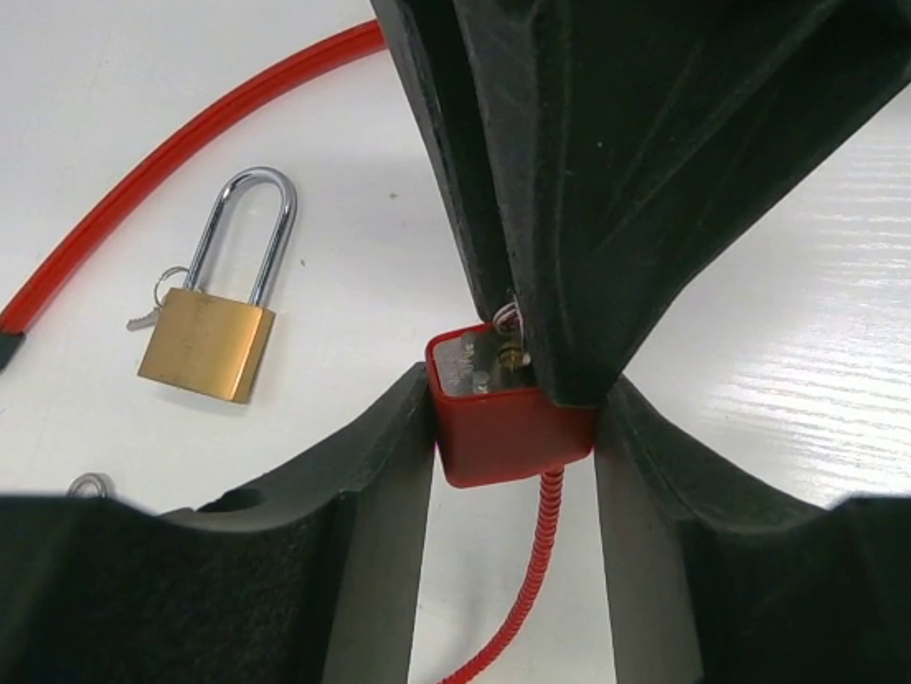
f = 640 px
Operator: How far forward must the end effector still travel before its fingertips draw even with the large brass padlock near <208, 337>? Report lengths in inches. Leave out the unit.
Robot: 3.7
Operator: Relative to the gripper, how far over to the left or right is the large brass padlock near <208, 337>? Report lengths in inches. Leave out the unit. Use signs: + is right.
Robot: -5.7
